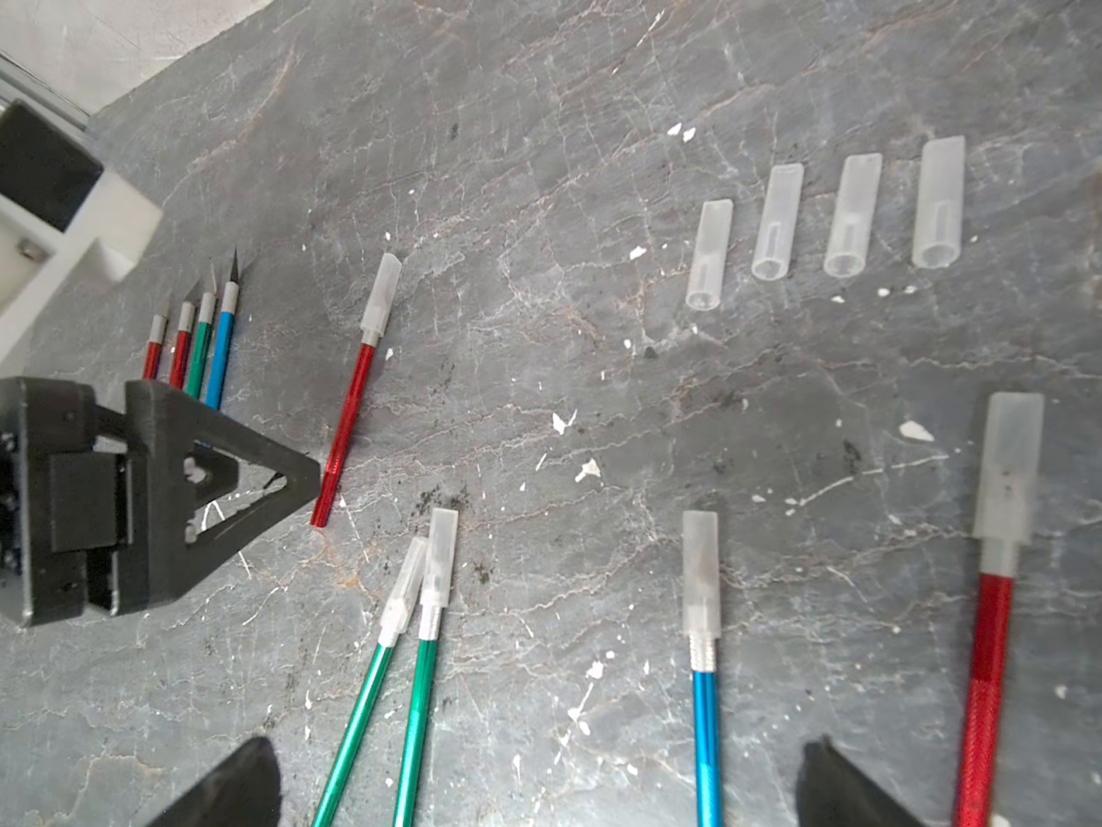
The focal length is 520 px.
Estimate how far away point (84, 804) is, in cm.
32.6
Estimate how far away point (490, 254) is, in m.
0.261
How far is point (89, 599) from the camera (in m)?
0.164
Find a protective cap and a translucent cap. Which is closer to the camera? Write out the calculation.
Protective cap: pixel (398, 609), depth ≈ 23.3 cm
Translucent cap: pixel (704, 286), depth ≈ 19.8 cm
Comparison: 19.8 < 23.3
Answer: translucent cap
